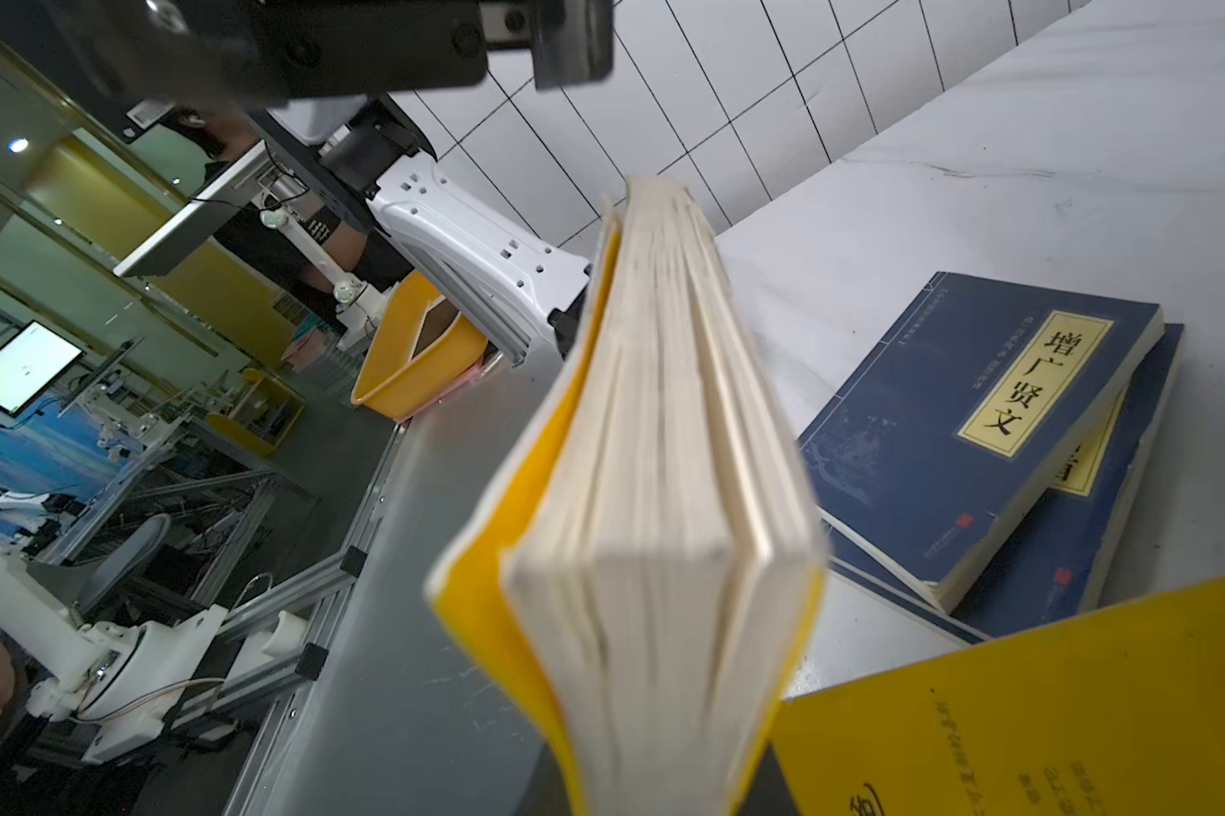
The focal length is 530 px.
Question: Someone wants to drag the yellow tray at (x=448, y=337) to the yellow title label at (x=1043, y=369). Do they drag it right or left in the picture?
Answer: right

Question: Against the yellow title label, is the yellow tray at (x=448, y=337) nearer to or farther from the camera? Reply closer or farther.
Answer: farther

